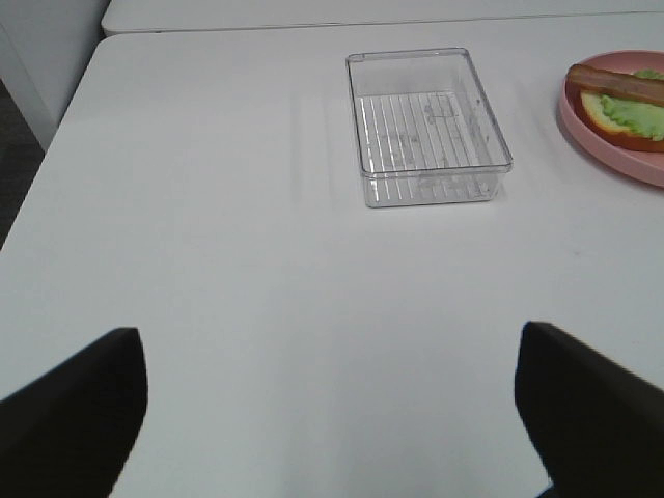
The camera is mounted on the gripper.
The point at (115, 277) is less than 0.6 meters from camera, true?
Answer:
Yes.
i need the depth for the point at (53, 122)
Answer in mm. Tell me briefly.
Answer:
The distance from the camera to the point at (53, 122) is 577 millimeters.
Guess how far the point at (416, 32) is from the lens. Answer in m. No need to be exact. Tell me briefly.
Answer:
From the viewpoint of this photo, the point at (416, 32) is 0.68 meters away.
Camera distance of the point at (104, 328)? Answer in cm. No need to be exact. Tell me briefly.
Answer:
The depth of the point at (104, 328) is 40 centimeters.
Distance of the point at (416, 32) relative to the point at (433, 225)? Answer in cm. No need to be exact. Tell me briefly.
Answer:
The point at (416, 32) lies at a distance from the point at (433, 225) of about 33 centimeters.
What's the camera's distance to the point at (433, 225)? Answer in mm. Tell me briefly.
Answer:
The point at (433, 225) has a depth from the camera of 465 millimeters.
